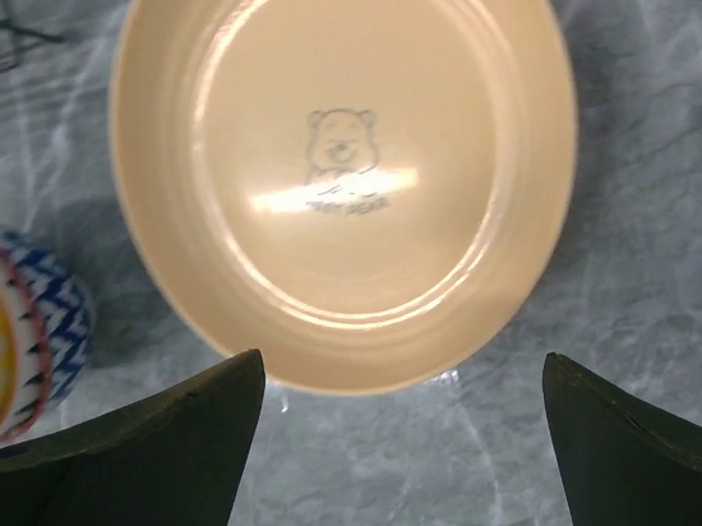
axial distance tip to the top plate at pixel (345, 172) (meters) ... 0.10
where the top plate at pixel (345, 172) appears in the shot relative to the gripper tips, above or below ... above
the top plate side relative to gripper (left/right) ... left
